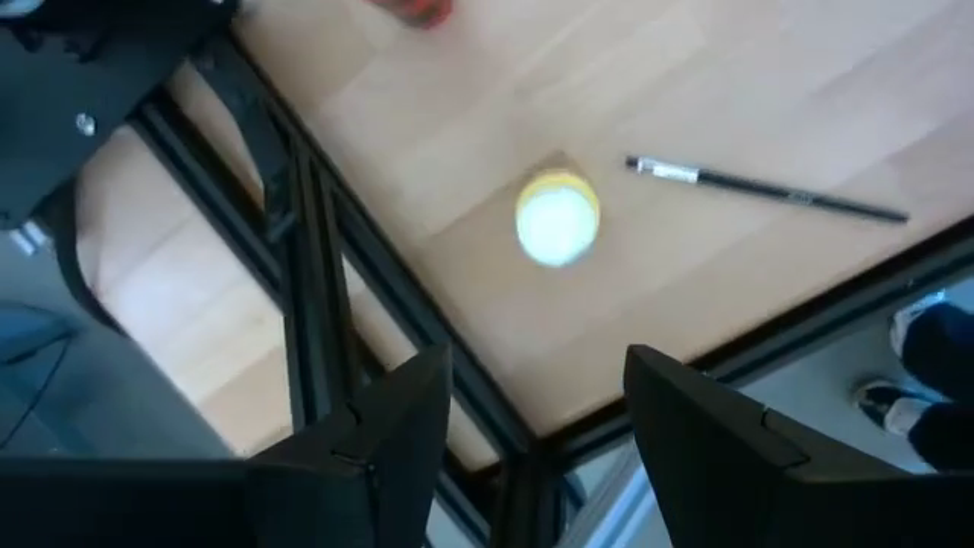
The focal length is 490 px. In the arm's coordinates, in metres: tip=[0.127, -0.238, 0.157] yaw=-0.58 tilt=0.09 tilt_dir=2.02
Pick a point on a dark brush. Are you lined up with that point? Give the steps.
Dark brush: pixel (766, 186)
Where the gripper would land: (535, 222)
Error right in the picture: about 0.116 m
Error up in the picture: about 0.021 m
Picture right, in the arm's axes = (cos(yaw), sin(yaw)) = (cos(-0.58), sin(-0.58)) = (0.836, -0.548)
Picture up, in the arm's axes = (-sin(yaw), cos(yaw)) = (0.548, 0.836)
Move = error right * picture right + error up * picture up = 0.116 * (0.836, -0.548) + 0.021 * (0.548, 0.836) = (0.108, -0.046) m
Target = tip + move = (0.127, -0.238) + (0.108, -0.046) = (0.235, -0.284) m
Length of the move = sqrt(0.108^2 + (-0.046)^2) = 0.117 m
Lined up (within 0.02 m)? 0.117 >= 0.02, so no
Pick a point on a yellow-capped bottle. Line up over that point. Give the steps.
Yellow-capped bottle: pixel (557, 221)
Where the gripper would land: (535, 222)
Error right in the picture: about 0.007 m
Error up in the picture: about 0.019 m
Picture right, in the arm's axes = (cos(yaw), sin(yaw)) = (cos(-0.58), sin(-0.58)) = (0.836, -0.548)
Picture up, in the arm's axes = (-sin(yaw), cos(yaw)) = (0.548, 0.836)
Move = error right * picture right + error up * picture up = 0.007 * (0.836, -0.548) + 0.019 * (0.548, 0.836) = (0.016, 0.012) m
Target = tip + move = (0.127, -0.238) + (0.016, 0.012) = (0.143, -0.226) m
Length of the move = sqrt(0.016^2 + 0.012^2) = 0.02000 m
Lined up to begin with (within 0.02 m)? 0.02000 >= 0.02, so no
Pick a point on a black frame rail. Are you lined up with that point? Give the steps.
Black frame rail: pixel (305, 227)
Where the gripper would land: (535, 222)
Error right in the picture: about -0.104 m
Error up in the picture: about 0.007 m
Picture right, in the arm's axes = (cos(yaw), sin(yaw)) = (cos(-0.58), sin(-0.58)) = (0.836, -0.548)
Picture up, in the arm's axes = (-sin(yaw), cos(yaw)) = (0.548, 0.836)
Move = error right * picture right + error up * picture up = -0.104 * (0.836, -0.548) + 0.007 * (0.548, 0.836) = (-0.083, 0.063) m
Target = tip + move = (0.127, -0.238) + (-0.083, 0.063) = (0.044, -0.175) m
Length of the move = sqrt((-0.083)^2 + 0.063^2) = 0.104 m
Lined up (within 0.02 m)? 0.104 >= 0.02, so no
